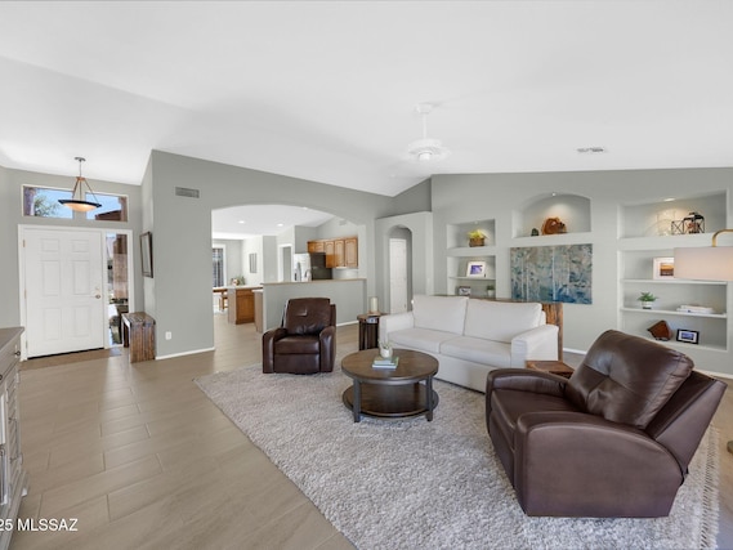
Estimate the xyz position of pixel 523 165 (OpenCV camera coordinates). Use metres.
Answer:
(2.28, -1.59, 4.98)

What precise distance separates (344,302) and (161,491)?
5.60m

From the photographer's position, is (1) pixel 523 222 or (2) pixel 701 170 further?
(1) pixel 523 222

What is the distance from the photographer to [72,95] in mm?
3383

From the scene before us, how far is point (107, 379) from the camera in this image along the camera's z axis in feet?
13.7

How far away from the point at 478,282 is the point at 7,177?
7412 millimetres

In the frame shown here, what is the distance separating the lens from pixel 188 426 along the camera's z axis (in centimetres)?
291

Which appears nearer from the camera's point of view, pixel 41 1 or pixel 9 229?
pixel 41 1

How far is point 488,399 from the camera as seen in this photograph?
2.47 meters

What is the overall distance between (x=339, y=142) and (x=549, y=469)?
4.37 m

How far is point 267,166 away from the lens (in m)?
5.84

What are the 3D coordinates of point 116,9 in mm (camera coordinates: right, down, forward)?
(-1559, -1661, 2237)

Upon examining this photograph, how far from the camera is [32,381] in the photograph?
4.12m

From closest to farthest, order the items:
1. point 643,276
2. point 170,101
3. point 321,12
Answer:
point 321,12, point 170,101, point 643,276

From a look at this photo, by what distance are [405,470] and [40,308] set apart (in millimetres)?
5946

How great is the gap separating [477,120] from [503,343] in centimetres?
231

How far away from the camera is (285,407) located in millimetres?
3196

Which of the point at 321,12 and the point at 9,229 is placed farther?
the point at 9,229

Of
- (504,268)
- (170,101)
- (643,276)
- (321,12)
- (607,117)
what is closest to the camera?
(321,12)

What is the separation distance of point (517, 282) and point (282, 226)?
695cm

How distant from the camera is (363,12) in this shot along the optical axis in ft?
6.89

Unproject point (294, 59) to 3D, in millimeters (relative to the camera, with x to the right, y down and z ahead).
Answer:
(-551, -1658, 2709)

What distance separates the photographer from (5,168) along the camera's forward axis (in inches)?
197
